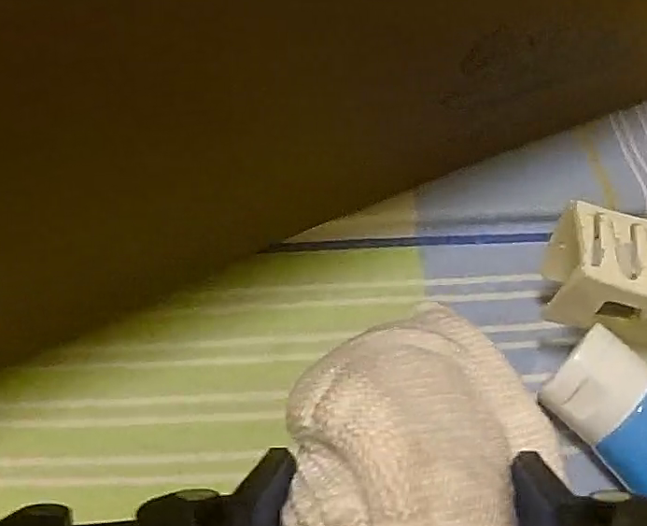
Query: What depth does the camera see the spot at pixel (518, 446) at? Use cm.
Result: About 14.0 cm
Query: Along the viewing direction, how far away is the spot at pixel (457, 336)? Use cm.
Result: About 15.8 cm
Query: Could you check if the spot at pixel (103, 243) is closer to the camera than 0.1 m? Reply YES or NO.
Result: NO
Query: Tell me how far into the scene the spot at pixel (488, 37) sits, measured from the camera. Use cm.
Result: About 18.2 cm
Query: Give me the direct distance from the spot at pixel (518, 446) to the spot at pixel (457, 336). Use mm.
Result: About 30 mm
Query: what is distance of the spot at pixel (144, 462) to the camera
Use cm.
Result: About 17.9 cm
